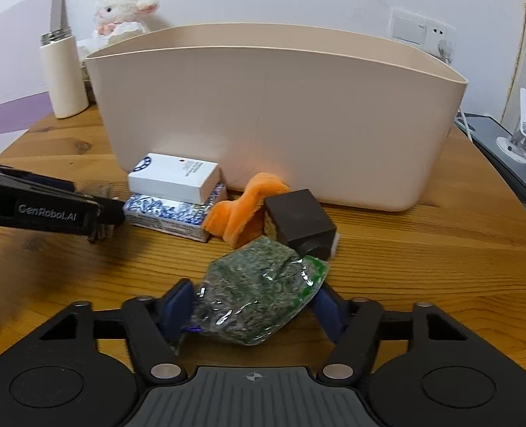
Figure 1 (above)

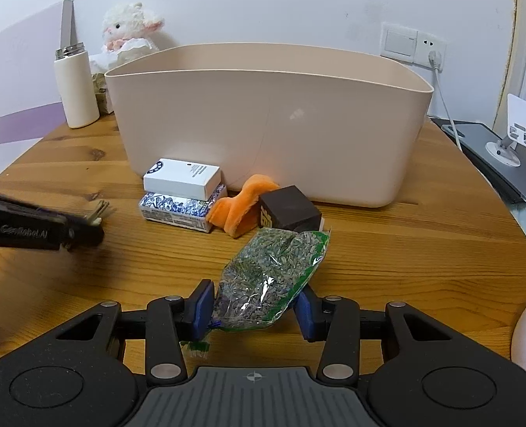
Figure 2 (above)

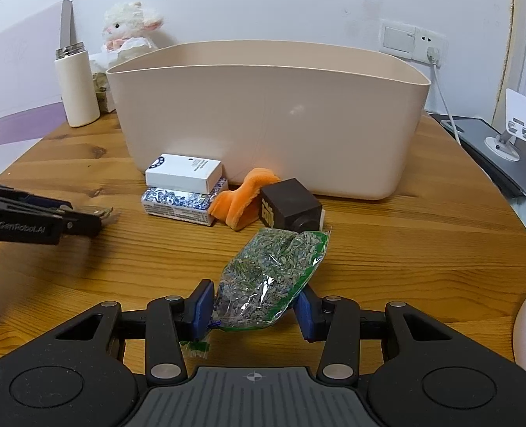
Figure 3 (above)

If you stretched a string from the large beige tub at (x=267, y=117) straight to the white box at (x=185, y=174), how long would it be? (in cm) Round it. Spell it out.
Eight centimetres
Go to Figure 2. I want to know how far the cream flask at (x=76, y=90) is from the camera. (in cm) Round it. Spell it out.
Forty centimetres
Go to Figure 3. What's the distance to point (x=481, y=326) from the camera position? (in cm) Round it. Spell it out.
Sixteen centimetres
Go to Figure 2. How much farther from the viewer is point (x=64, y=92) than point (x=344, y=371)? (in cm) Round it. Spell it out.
Thirty-four centimetres
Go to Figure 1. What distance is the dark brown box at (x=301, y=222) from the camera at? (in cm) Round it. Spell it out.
Seventeen centimetres
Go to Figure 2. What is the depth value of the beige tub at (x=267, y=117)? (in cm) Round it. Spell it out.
Twenty-one centimetres
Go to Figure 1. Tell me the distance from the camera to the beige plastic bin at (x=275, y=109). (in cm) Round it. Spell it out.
Seventeen centimetres
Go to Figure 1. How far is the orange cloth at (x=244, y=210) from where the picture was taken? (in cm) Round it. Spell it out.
Eighteen centimetres
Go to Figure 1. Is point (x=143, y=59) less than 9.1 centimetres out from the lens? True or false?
False
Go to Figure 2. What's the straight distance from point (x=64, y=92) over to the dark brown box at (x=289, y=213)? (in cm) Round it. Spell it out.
Forty-six centimetres
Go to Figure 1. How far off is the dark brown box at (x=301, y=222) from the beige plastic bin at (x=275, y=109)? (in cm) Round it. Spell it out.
Seven centimetres
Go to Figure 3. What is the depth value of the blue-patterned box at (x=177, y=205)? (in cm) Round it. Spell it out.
Twenty-three centimetres
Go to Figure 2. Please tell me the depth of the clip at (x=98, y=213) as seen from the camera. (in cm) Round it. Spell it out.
Twenty-five centimetres
